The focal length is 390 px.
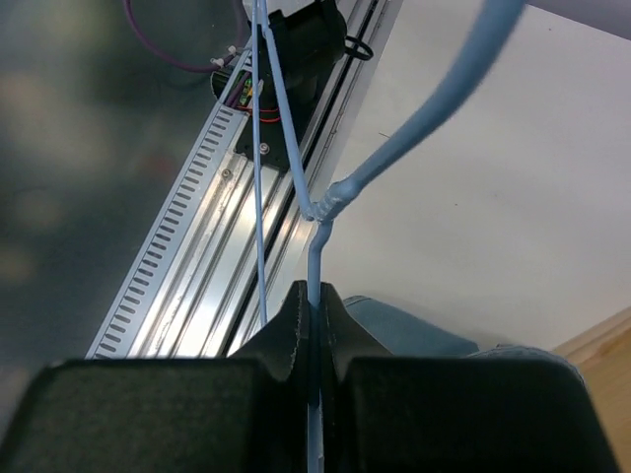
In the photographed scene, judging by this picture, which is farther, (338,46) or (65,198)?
(65,198)

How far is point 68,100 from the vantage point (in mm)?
478

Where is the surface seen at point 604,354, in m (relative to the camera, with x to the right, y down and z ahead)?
(0.291, 0.116, 0.389)

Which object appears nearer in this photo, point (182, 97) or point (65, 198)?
point (65, 198)

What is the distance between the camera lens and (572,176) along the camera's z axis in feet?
1.607

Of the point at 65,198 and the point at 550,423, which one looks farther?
the point at 65,198

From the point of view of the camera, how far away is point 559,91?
519 mm

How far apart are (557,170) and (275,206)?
1.188 ft

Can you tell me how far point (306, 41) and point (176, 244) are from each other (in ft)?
0.843

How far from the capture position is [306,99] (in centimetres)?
46.2

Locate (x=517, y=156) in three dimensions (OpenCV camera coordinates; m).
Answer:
(0.254, -0.109, 0.492)

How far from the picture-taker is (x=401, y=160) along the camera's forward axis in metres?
0.482

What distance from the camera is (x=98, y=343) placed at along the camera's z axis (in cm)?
41.3

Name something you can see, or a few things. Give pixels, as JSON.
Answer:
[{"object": "light blue wire hanger", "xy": [337, 200]}]

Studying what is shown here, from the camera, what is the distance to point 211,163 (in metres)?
0.467

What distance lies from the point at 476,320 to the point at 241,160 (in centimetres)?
33.6

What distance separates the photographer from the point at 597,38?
542 mm

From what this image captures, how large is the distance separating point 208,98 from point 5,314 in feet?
1.109
